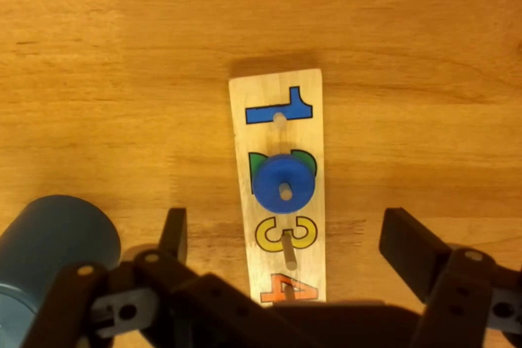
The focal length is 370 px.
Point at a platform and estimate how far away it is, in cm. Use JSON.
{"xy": [260, 89], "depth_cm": 21.8}
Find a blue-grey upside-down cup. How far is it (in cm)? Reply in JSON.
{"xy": [51, 238], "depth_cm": 21.9}
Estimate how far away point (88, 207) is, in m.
0.253
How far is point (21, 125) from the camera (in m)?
0.237
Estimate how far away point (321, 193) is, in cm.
23.9
